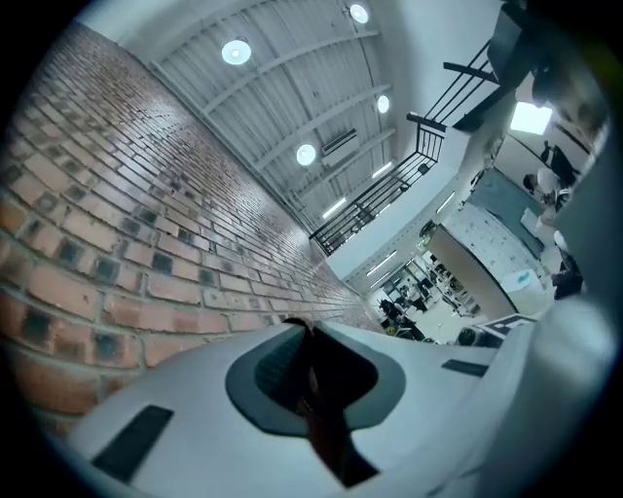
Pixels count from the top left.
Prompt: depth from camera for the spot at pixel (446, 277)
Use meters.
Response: 2.59

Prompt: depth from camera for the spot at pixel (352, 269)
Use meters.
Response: 3.12

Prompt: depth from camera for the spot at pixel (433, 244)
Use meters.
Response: 1.71

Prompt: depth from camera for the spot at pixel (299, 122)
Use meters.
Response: 3.20

